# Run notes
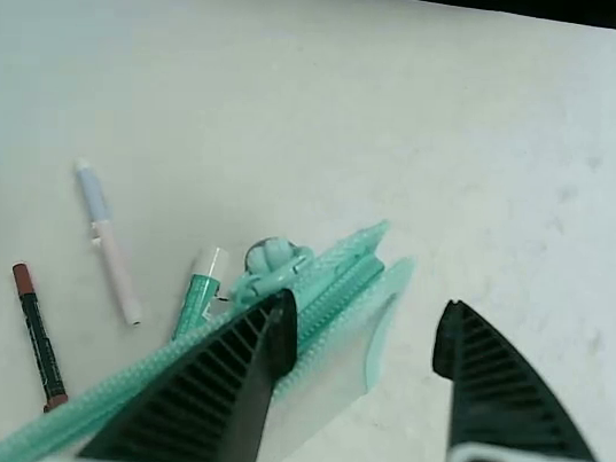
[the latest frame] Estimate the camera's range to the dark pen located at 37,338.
~0.289 meters
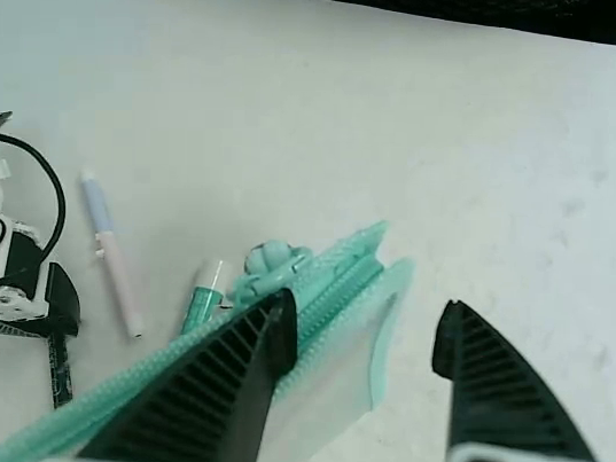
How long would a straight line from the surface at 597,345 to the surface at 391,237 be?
~0.120 meters
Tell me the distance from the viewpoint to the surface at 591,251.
~0.277 meters
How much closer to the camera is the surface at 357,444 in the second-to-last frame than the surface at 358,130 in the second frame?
0.040 meters
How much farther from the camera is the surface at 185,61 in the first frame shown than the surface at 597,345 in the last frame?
0.062 meters
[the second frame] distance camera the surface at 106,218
~0.306 meters
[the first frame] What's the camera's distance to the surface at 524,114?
~0.300 meters
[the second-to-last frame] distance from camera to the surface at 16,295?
~0.303 meters
